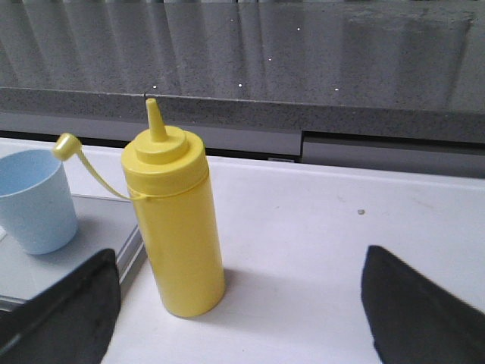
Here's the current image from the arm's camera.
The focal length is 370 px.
> Left or right of the claw is the yellow seasoning bottle near (165, 168)?
Left
> Is the light blue cup near (38, 214) positioned less than 37 cm from the arm's fingertips?
Yes
> How far forward along the gripper's pointing direction does the yellow seasoning bottle near (165, 168) sit relative to the gripper's fingertips?
13.9 cm
